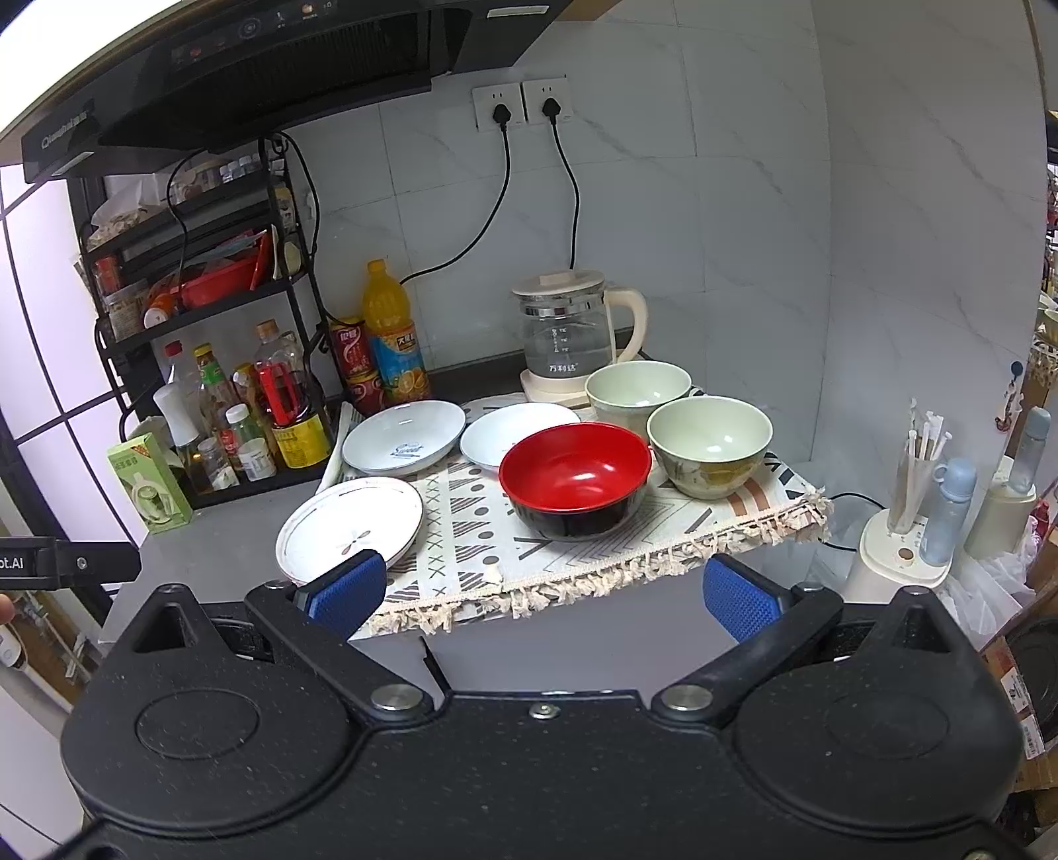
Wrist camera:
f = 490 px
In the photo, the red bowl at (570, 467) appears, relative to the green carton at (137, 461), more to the right.
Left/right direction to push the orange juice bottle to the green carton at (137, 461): left.
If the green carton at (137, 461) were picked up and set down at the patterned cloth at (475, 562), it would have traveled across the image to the right.
